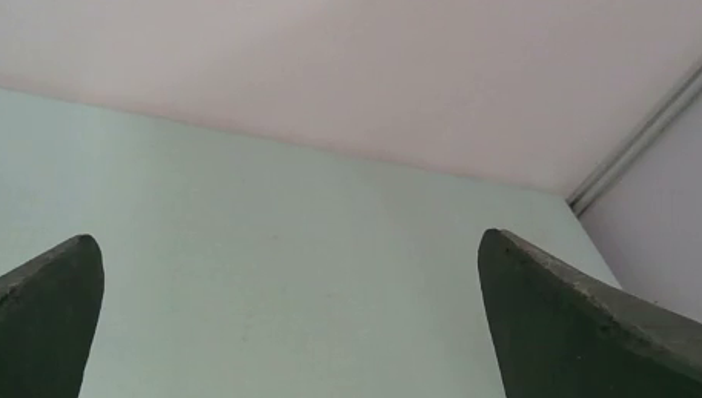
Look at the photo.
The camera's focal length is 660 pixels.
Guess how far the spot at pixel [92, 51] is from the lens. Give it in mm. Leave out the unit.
716
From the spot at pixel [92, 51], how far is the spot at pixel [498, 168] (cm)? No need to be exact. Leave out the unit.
64
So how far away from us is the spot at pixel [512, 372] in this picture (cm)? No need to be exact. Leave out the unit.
13
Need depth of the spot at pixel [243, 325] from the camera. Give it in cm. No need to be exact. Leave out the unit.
65
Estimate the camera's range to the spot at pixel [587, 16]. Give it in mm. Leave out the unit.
882
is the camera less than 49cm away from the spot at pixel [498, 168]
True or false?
false
